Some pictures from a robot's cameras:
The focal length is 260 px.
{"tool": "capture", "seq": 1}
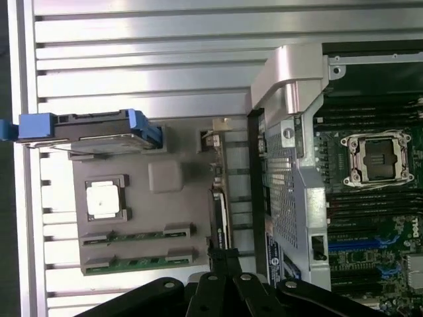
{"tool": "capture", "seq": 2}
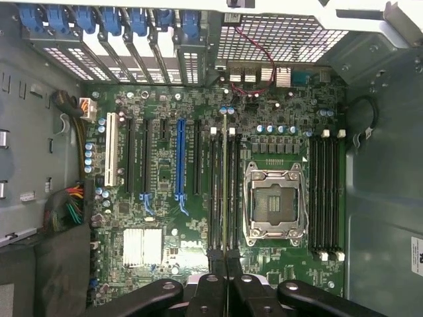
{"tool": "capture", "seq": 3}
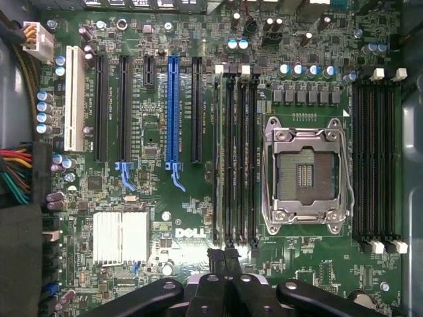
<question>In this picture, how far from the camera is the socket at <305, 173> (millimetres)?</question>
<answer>228mm</answer>
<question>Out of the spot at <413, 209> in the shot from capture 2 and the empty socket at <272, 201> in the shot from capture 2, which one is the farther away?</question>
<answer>the empty socket at <272, 201> in the shot from capture 2</answer>
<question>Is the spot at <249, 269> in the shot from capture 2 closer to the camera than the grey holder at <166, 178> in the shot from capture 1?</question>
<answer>no</answer>
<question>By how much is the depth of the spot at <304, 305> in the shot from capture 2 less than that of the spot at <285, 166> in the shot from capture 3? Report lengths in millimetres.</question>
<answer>142mm</answer>
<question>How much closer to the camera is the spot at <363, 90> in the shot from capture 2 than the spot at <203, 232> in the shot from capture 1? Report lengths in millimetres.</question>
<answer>71mm</answer>
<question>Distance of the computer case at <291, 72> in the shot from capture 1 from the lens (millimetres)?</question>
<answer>215mm</answer>
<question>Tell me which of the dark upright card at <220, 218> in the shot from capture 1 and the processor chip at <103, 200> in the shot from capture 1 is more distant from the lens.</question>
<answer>the processor chip</answer>
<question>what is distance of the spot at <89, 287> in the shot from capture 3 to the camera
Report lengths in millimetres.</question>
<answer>220mm</answer>
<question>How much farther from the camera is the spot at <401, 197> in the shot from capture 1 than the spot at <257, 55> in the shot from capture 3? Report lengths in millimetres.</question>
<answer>132mm</answer>
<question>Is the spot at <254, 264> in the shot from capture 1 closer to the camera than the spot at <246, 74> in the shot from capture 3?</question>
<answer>no</answer>
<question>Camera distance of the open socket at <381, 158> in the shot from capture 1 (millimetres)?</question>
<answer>364mm</answer>
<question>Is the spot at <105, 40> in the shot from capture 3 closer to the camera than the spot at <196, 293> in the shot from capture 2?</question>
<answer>no</answer>
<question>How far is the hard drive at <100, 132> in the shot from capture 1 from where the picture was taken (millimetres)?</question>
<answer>222mm</answer>
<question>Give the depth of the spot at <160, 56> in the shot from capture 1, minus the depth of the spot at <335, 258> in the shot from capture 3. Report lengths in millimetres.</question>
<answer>154mm</answer>
